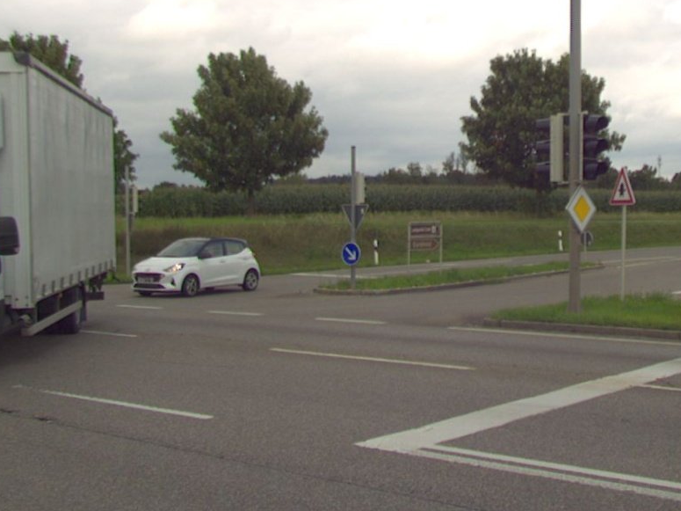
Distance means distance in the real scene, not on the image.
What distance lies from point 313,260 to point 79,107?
2501 centimetres

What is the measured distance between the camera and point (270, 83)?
4742 centimetres

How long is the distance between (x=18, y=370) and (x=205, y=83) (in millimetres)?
40701

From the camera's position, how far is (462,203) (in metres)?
64.4

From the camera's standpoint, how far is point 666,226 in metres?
49.6

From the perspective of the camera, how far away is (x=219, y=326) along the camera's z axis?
610 inches

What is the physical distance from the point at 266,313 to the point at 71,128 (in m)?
6.51

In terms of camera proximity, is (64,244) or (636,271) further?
(636,271)

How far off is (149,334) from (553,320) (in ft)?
21.3

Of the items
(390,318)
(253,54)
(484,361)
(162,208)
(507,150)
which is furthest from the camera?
(162,208)

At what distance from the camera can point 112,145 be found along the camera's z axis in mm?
16327

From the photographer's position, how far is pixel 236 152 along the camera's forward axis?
47.6 m

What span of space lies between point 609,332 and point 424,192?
51846 mm

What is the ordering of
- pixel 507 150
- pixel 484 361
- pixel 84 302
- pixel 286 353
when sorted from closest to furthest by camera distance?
pixel 484 361 → pixel 286 353 → pixel 84 302 → pixel 507 150

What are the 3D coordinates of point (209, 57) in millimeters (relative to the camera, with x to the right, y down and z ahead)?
(-7140, -10645, 49123)

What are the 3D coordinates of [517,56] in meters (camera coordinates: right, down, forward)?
(10.87, -11.85, 52.75)

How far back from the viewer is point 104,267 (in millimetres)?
15292

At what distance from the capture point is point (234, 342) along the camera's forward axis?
13.0 metres

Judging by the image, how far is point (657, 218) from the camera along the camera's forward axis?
5730 cm

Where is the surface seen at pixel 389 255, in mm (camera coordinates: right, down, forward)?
(2331, -18, 40641)

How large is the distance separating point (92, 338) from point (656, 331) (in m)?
8.51

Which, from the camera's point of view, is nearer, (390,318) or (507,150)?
(390,318)

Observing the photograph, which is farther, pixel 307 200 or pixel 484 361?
pixel 307 200
